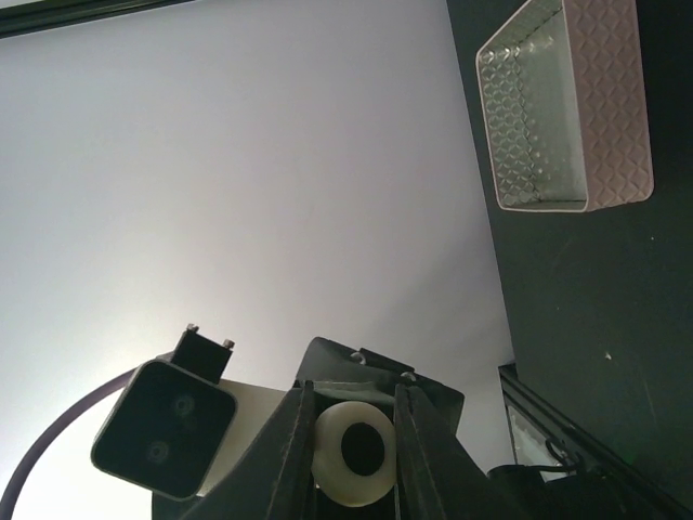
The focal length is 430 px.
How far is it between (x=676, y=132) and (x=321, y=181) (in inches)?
20.09

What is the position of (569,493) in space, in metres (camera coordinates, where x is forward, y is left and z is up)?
(0.421, -0.228, -0.234)

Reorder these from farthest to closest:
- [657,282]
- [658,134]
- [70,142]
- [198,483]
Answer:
1. [70,142]
2. [657,282]
3. [658,134]
4. [198,483]

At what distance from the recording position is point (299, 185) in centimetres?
71.8

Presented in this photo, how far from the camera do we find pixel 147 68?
27.54 inches

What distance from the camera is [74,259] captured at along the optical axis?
2.353 ft

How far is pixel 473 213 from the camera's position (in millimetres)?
727

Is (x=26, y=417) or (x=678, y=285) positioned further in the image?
(x=26, y=417)

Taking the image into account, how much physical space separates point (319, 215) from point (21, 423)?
2.092 ft

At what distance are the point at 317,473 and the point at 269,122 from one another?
697 mm

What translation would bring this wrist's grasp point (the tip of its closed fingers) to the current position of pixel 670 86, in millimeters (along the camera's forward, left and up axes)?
(183, -216, 150)

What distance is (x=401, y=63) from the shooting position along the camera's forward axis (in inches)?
27.89

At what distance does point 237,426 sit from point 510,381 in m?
0.615

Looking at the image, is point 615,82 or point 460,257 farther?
point 460,257

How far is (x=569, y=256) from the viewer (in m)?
0.448

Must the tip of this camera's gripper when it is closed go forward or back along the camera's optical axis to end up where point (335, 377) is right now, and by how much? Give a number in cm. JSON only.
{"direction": "forward", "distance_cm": 4.8}

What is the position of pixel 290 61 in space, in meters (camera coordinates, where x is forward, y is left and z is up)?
(0.704, 0.086, 0.334)

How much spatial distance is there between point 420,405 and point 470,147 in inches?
27.86

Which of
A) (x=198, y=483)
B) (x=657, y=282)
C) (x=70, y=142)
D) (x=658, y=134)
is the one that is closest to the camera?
(x=198, y=483)

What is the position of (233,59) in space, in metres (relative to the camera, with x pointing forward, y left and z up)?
(0.702, 0.181, 0.337)

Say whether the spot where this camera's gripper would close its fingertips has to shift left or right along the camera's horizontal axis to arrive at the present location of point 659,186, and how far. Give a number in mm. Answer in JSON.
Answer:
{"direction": "right", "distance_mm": 229}

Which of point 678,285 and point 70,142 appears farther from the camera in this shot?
point 70,142

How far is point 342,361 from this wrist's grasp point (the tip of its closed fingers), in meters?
0.051

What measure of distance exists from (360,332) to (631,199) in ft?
1.613

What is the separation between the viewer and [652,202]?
316 millimetres

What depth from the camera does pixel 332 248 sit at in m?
0.726

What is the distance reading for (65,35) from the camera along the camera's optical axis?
69.1cm
